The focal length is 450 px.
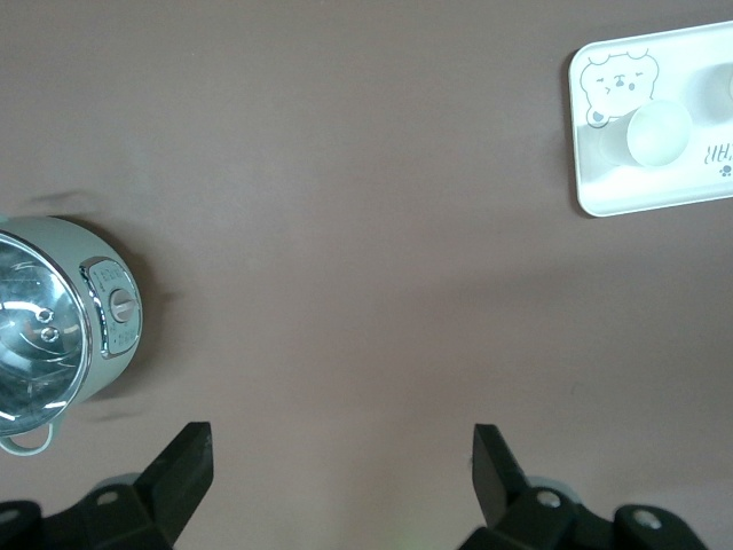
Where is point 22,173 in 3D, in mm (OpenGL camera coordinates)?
(-459, 140, -581)

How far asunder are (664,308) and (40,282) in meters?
0.812

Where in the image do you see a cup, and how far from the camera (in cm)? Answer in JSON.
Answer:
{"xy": [656, 132], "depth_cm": 53.1}

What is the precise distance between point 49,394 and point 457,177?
1.887 ft

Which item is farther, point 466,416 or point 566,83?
point 466,416

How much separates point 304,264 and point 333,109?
20.7 centimetres

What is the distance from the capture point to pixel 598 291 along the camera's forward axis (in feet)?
2.038

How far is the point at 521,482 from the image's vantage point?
11.6 cm

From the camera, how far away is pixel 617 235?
23.99 inches

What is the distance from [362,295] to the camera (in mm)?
615

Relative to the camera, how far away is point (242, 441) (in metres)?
0.647

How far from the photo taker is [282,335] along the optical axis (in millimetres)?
622

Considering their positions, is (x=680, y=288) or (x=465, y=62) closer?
(x=465, y=62)

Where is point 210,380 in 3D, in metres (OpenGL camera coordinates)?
(-0.228, -0.144, -0.632)

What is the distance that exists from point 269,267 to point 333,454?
29.0cm

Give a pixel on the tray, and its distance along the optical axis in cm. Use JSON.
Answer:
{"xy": [641, 195], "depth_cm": 59.8}

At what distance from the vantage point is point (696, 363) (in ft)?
2.105

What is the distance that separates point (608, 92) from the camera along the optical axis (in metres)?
0.577

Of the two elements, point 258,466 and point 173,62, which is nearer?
point 173,62
